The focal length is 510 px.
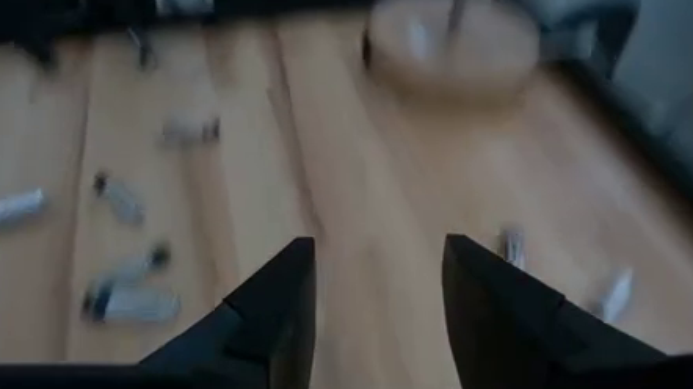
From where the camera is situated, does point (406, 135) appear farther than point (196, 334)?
Yes

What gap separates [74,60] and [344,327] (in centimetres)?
31.8

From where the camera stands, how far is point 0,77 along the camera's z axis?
0.388 m

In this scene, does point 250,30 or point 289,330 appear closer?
point 289,330

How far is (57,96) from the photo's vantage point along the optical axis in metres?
0.379

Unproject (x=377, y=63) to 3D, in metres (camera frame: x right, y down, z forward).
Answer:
(0.024, -0.104, 0.404)

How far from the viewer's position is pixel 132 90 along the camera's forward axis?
1.277 ft

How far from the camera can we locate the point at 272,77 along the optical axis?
411 mm

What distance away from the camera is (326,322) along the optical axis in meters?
0.279

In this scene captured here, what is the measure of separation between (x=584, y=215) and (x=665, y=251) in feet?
0.163

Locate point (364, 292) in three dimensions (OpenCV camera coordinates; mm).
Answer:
(10, 55, 292)

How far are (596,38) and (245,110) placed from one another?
1.053ft

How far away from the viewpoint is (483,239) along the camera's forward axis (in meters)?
0.322

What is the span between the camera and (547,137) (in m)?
0.387

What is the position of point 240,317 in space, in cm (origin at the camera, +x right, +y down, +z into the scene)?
(-1.5, 1.7, 7.0)

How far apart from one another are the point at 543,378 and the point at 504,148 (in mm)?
328

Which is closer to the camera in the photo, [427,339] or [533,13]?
[427,339]

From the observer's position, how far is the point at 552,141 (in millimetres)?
385

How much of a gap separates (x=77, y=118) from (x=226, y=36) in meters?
0.147

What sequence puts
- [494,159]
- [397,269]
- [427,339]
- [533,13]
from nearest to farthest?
[427,339]
[397,269]
[494,159]
[533,13]

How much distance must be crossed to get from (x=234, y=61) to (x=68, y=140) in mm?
145

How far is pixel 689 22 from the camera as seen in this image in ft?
7.004

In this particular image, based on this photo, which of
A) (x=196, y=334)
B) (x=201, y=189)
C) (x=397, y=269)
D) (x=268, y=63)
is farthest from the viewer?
(x=268, y=63)
